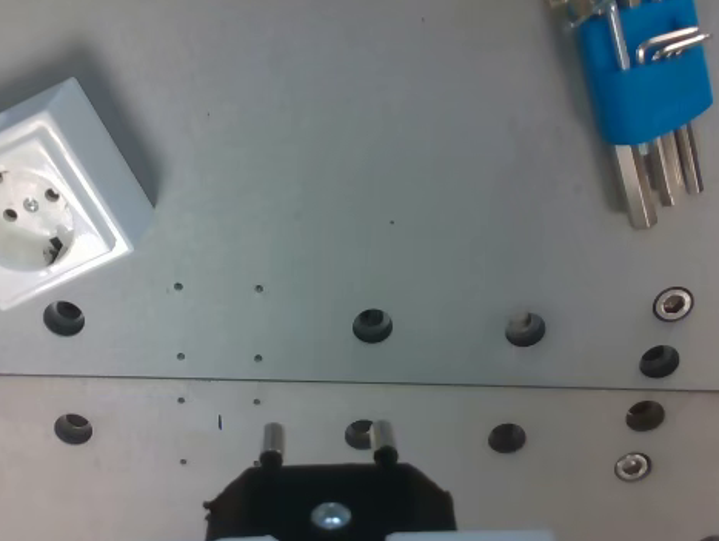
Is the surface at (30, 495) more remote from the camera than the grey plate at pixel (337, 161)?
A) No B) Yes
B)
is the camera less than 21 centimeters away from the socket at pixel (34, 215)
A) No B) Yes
A)
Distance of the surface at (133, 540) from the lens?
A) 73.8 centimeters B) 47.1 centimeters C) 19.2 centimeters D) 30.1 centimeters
B)
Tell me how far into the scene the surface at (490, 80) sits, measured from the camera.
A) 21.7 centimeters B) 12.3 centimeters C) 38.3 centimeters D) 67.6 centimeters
C)
